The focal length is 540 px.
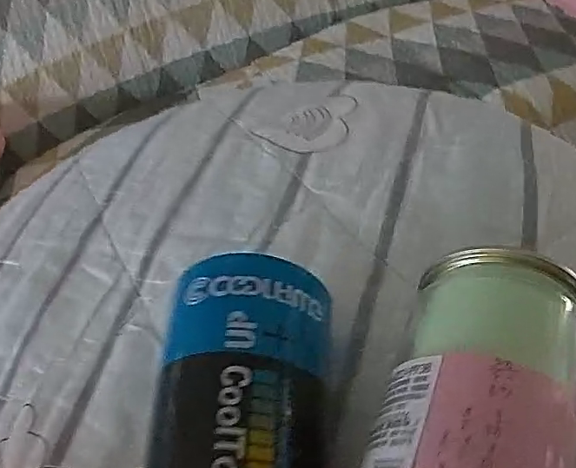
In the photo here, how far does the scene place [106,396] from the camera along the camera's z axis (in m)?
0.24

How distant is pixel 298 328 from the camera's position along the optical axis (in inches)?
7.13

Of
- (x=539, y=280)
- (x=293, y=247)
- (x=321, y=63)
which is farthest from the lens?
(x=321, y=63)

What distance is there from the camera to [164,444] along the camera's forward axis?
0.15m

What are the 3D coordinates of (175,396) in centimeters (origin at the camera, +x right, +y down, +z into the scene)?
(-3.7, 5.0, 16.3)

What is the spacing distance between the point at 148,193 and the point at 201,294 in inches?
6.52

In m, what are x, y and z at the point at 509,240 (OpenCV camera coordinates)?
(0.105, 0.001, 0.241)

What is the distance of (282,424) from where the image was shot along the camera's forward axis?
0.15 meters

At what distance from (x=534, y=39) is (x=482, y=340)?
3.607ft

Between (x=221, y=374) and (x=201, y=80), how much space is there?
3.731 ft

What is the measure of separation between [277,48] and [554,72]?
624mm

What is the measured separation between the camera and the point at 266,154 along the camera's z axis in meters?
0.33

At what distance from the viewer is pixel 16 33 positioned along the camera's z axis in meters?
1.04

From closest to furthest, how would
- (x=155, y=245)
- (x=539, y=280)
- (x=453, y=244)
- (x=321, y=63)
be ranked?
(x=539, y=280)
(x=453, y=244)
(x=155, y=245)
(x=321, y=63)

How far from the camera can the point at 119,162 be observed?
0.37m

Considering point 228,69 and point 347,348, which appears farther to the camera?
point 228,69

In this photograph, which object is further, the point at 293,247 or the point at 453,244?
the point at 293,247

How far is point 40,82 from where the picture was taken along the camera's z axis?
3.616 feet

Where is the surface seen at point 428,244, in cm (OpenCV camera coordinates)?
(6.7, 0.4, 25.2)

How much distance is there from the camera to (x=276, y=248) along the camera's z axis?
0.895 ft

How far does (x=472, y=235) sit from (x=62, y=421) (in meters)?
0.22

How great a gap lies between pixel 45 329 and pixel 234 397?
172mm
